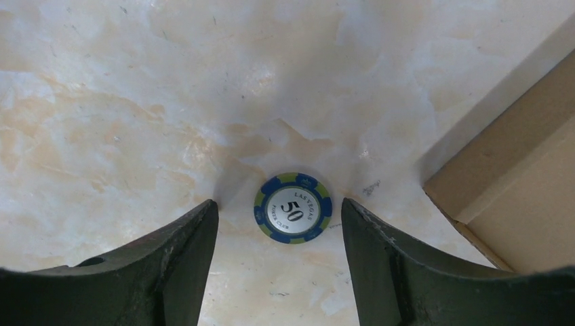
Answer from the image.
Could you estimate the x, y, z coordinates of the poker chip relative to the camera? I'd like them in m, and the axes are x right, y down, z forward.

(0.002, 0.019, 0.149)

